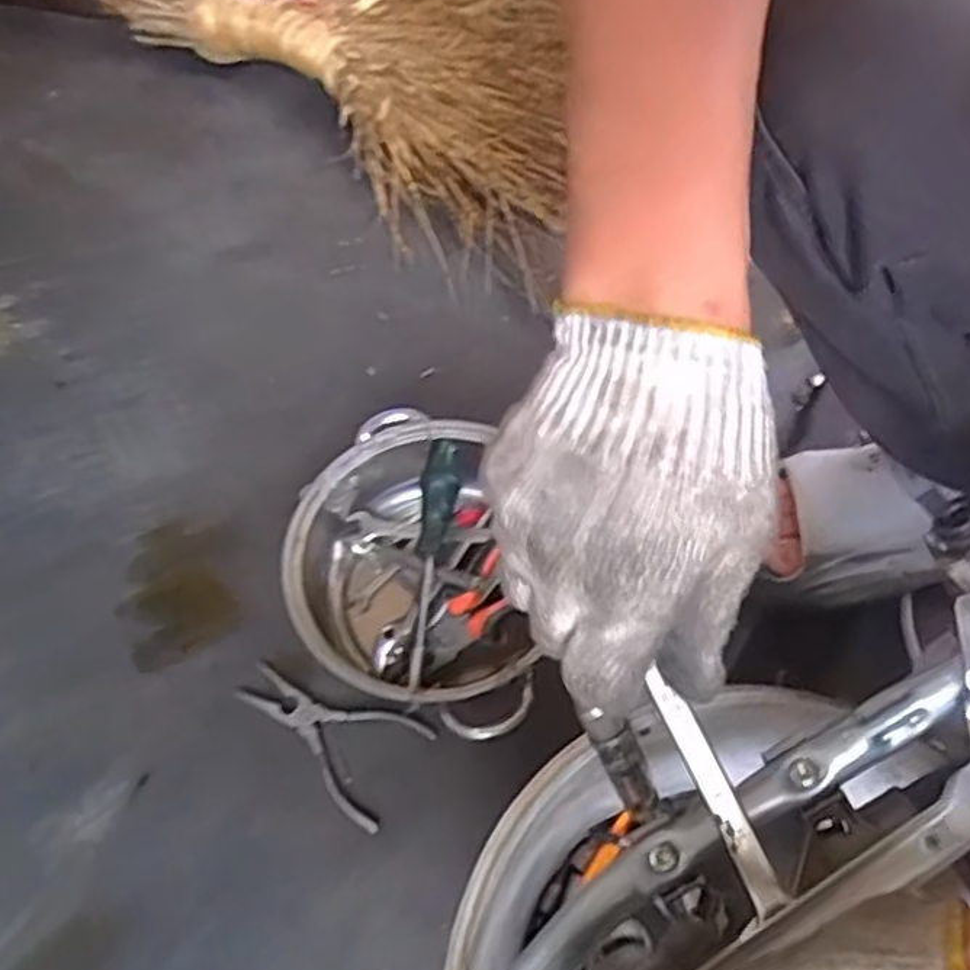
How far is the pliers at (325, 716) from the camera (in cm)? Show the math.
Edge pixels: (260, 663), (375, 834)
True size across the line of sight ≈ 15.3 cm
Size in pixels = √((375 - 260)² + (834 - 663)²) = 206 px
Focal length ≈ 870 px
Distance = focal length · true size / size in pixels = 870 · 15.3 / 206 = 64.6 cm
